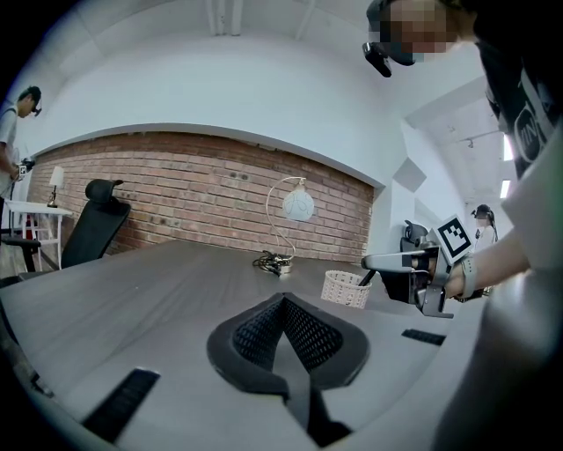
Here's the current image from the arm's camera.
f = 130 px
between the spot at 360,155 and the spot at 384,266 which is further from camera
The spot at 360,155
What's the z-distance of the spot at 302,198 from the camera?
19.9 inches
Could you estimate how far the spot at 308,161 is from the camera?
35.2 inches
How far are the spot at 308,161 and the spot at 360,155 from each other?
16.3 inches
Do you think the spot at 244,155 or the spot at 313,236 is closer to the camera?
The spot at 244,155
